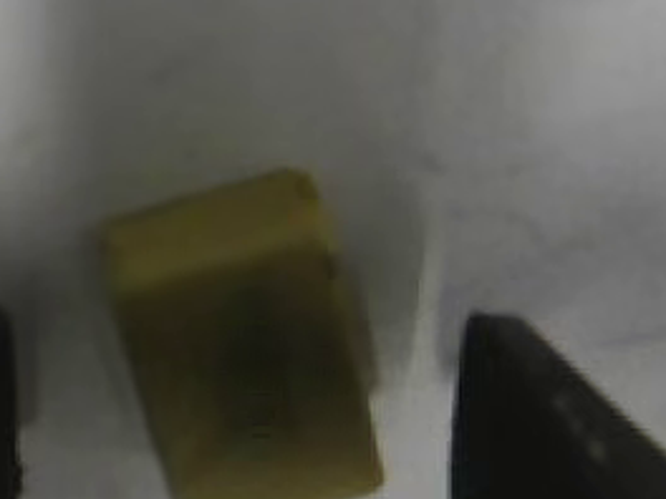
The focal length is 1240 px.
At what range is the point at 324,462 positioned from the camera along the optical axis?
12.7 cm

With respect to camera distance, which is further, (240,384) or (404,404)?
(404,404)

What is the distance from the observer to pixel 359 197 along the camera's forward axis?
0.410ft

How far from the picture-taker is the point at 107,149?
116mm

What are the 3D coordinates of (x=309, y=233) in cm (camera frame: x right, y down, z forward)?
(-0.2, -0.1, 11.5)

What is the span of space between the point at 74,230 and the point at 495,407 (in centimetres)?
4.2

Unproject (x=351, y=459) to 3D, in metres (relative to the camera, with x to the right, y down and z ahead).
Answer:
(0.002, 0.020, 0.128)

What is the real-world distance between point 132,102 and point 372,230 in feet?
0.094

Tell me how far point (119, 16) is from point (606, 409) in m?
0.052

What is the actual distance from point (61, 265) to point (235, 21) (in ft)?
0.099

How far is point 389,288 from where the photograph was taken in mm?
132

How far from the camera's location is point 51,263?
121 mm

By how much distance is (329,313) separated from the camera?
0.390 feet

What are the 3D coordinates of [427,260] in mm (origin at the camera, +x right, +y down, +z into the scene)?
(10, 1, 131)

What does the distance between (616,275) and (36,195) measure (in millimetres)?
62

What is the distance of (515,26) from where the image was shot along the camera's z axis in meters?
0.119

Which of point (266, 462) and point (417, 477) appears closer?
point (266, 462)

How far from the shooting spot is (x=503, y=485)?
0.355 ft

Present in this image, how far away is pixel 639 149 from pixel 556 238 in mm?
12

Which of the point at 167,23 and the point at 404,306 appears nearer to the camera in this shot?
the point at 167,23

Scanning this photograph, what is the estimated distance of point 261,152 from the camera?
119 millimetres
